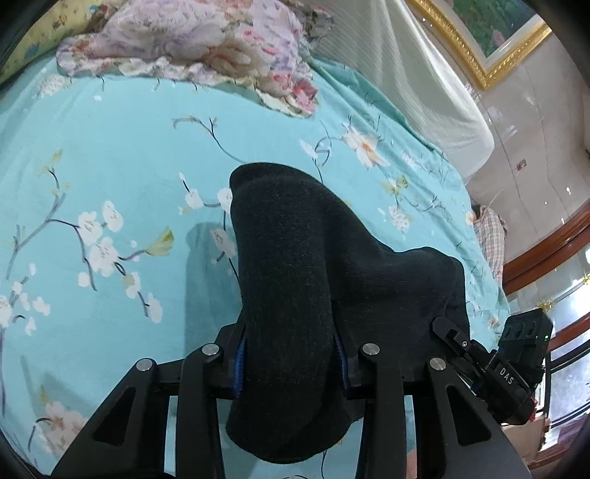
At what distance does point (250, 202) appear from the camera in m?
0.11

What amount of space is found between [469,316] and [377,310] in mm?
361

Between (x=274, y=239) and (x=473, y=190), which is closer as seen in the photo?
(x=274, y=239)

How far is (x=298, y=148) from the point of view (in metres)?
0.28

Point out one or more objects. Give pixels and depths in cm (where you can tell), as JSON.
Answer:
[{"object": "black pants", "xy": [295, 265], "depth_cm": 9.7}, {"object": "wooden rail", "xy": [546, 251]}, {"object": "pink flowered pillow", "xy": [207, 41]}, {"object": "turquoise flowered bed sheet", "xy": [111, 155], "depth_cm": 14.6}]

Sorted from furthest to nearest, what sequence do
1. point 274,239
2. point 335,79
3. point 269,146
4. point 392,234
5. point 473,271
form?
point 473,271, point 335,79, point 392,234, point 269,146, point 274,239

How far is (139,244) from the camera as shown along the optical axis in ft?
0.46

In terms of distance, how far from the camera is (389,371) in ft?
0.21

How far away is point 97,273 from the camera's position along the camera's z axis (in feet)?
0.37

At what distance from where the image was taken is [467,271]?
42.7cm

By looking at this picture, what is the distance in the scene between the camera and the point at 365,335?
0.13 m

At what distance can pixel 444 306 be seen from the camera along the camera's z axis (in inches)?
6.63

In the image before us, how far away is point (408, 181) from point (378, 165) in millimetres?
83

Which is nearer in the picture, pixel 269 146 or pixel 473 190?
pixel 269 146

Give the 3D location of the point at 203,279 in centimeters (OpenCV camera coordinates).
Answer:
(-6.3, 2.2, 15.6)

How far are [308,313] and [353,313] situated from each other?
2.06 inches

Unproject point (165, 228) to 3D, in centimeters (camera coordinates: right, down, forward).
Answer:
(-9.5, -1.6, 15.5)

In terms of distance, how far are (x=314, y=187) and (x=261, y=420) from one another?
12.1cm
